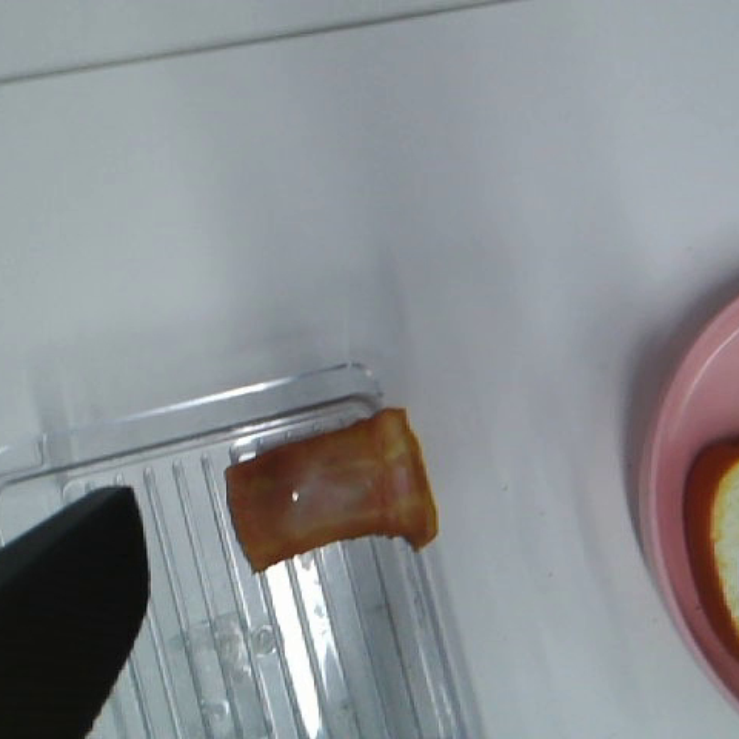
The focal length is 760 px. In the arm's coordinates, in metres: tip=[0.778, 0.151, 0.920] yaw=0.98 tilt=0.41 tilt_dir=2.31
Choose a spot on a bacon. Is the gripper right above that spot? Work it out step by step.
Bacon: pixel (353, 481)
Spot straight below the gripper: (398, 450)
Offset right in the picture ≈ -0.014 m
Offset up in the picture ≈ -0.019 m
Picture right, in the arm's axes = (cos(yaw), sin(yaw)) = (cos(0.98), sin(0.98)) = (0.557, 0.830)
Picture up, in the arm's axes = (-sin(yaw), cos(yaw)) = (-0.830, 0.557)
Move = offset right * picture right + offset up * picture up = -0.014 * (0.557, 0.830) + (-0.019) * (-0.830, 0.557) = (0.008, -0.022) m
New position = tip + move = (0.778, 0.151) + (0.008, -0.022) = (0.786, 0.129) m
Length of the move = sqrt(0.008^2 + (-0.022)^2) = 0.023 m
Lined up (within 0.02 m)? 0.023 >= 0.02, so no
